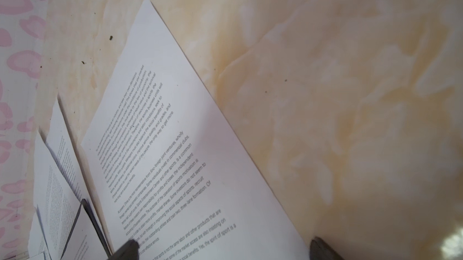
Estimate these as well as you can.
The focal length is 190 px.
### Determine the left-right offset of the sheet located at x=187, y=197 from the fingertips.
That's 27 millimeters to the left.

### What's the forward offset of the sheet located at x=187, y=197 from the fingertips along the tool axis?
Approximately 52 millimeters.

